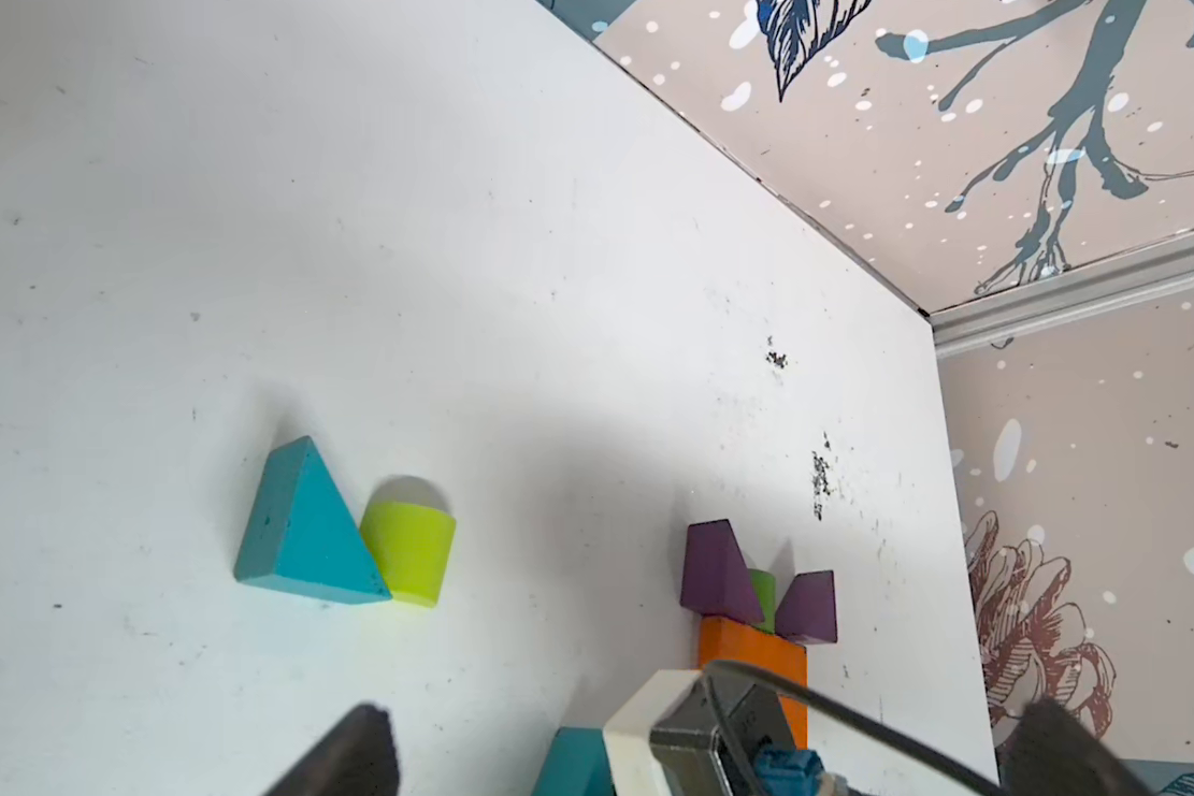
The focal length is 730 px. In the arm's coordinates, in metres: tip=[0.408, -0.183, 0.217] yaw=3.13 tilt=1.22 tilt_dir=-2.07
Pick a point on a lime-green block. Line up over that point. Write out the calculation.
Lime-green block: at (407, 532)
Where the gripper would land: (133, 746)
Gap right in the image ≈ 0.059 m
Gap up in the image ≈ 0.065 m
Image right, in the arm's axes = (cos(yaw), sin(yaw)) = (cos(3.13), sin(3.13)) = (-1.000, 0.012)
Image up, in the arm's axes = (-sin(yaw), cos(yaw)) = (-0.012, -1.000)
Move = gap right · image right + gap up · image up = 0.059 · (-1.000, 0.012) + 0.065 · (-0.012, -1.000) = (-0.060, -0.064) m
Goal = tip + move = (0.408, -0.183) + (-0.060, -0.064) = (0.348, -0.247) m
Distance to move = √((-0.060)² + (-0.064)²) = 0.088 m
Lined up to begin with (within 0.02 m)? 0.088 ≥ 0.02, so no
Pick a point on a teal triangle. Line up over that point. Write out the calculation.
Teal triangle: at (300, 549)
Where the gripper would land: (133, 746)
Gap right in the image ≈ 0.017 m
Gap up in the image ≈ 0.050 m
Image right, in the arm's axes = (cos(yaw), sin(yaw)) = (cos(3.13), sin(3.13)) = (-1.000, 0.012)
Image up, in the arm's axes = (-sin(yaw), cos(yaw)) = (-0.012, -1.000)
Move = gap right · image right + gap up · image up = 0.017 · (-1.000, 0.012) + 0.050 · (-0.012, -1.000) = (-0.018, -0.050) m
Goal = tip + move = (0.408, -0.183) + (-0.018, -0.050) = (0.390, -0.233) m
Distance to move = √((-0.018)² + (-0.050)²) = 0.053 m
Lined up to begin with (within 0.02 m)? 0.053 ≥ 0.02, so no
